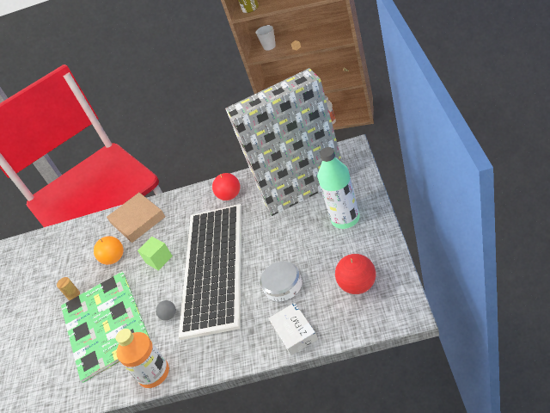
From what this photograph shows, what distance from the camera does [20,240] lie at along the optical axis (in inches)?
64.04

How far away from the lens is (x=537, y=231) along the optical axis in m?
2.190

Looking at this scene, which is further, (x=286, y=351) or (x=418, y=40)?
(x=418, y=40)

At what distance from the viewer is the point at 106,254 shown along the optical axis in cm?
141.5

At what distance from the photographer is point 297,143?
132.4 cm

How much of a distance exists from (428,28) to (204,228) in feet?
7.874

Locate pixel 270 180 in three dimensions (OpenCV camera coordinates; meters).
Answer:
(-0.011, -0.060, 1.356)

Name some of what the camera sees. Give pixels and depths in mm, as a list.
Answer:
- bottle [338,190]: 1251 mm
- keyboard [212,274]: 1322 mm

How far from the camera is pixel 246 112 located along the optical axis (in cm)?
123.3

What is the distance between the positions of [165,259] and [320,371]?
0.867m

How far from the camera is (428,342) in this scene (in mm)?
1998

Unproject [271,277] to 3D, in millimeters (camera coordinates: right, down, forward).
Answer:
(-6, 148, 1245)

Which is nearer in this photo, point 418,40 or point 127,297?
point 127,297

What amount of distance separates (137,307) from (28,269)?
0.388m

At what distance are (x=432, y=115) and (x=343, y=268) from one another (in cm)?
33.6

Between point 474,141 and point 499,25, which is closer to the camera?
point 474,141

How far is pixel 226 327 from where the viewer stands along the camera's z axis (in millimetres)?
1214

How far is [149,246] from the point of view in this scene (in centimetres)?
139.4
